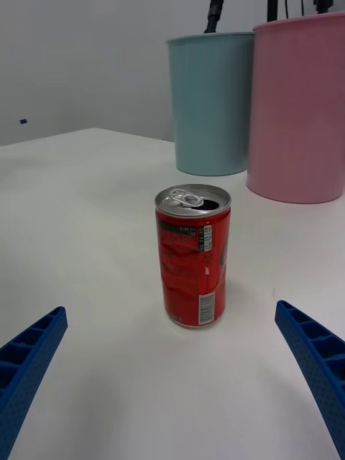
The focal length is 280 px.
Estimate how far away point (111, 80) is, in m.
1.567
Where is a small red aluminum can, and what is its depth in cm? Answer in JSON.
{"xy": [193, 257], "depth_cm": 18.6}
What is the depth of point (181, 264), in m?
0.191
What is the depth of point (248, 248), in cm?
31.7
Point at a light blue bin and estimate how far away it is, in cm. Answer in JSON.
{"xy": [210, 103], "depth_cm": 46.1}
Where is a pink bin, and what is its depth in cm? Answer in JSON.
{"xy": [298, 108], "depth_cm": 34.6}
